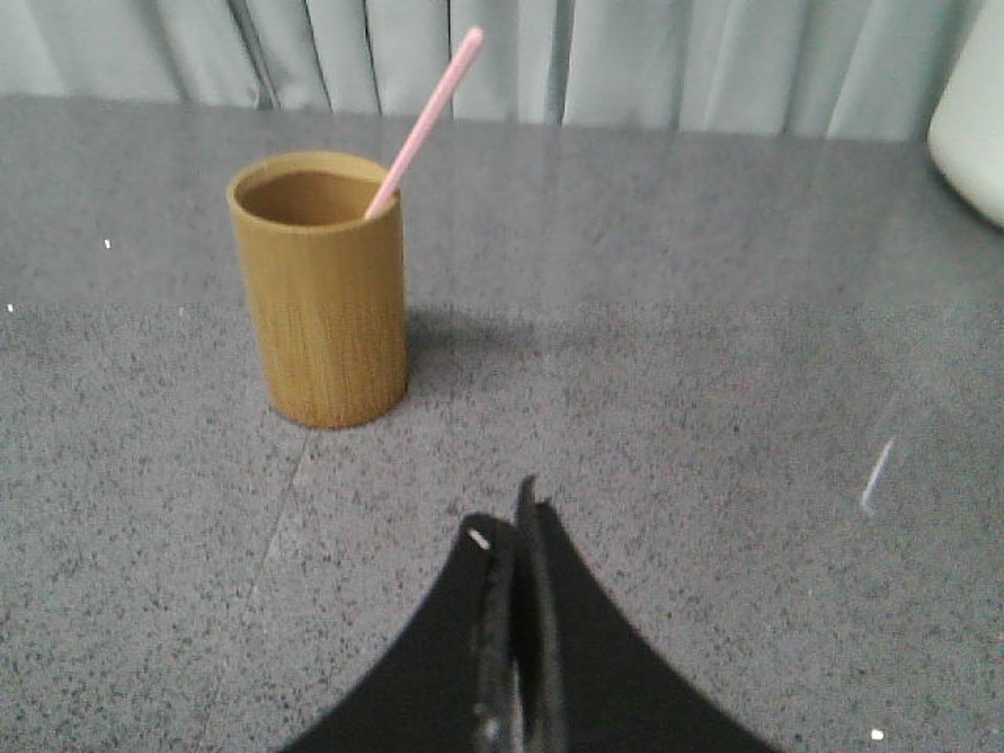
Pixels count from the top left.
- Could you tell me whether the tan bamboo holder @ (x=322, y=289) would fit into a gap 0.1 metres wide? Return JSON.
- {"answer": true}
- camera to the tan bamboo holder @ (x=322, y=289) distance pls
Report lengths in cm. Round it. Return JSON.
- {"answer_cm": 37}
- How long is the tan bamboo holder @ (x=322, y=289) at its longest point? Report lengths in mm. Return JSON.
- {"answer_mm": 145}
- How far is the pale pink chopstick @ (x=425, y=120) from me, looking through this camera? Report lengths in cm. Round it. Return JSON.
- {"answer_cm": 34}
